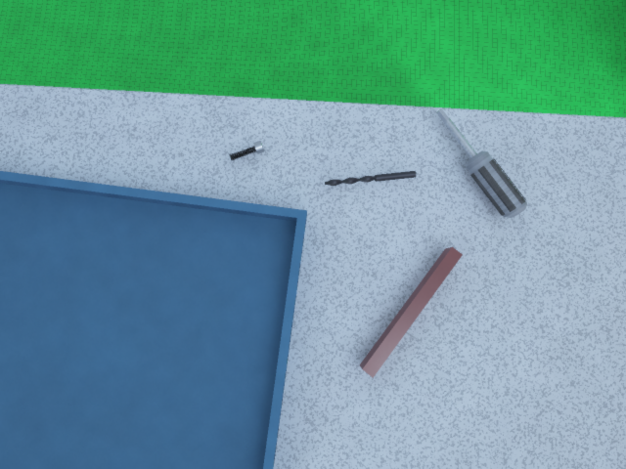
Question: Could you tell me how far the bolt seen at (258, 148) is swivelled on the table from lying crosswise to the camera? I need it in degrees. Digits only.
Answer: 22

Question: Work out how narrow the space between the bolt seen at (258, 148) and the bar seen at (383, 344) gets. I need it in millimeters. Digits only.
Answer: 157

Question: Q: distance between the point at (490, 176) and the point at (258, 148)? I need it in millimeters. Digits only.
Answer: 176

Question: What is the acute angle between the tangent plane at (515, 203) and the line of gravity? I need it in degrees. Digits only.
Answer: 81

